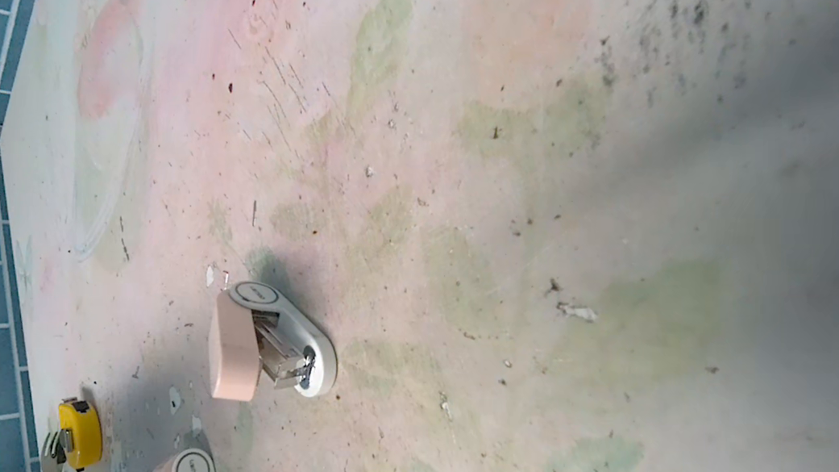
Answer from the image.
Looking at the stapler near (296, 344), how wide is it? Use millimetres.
50 mm
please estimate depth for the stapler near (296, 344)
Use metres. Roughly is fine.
0.25 m
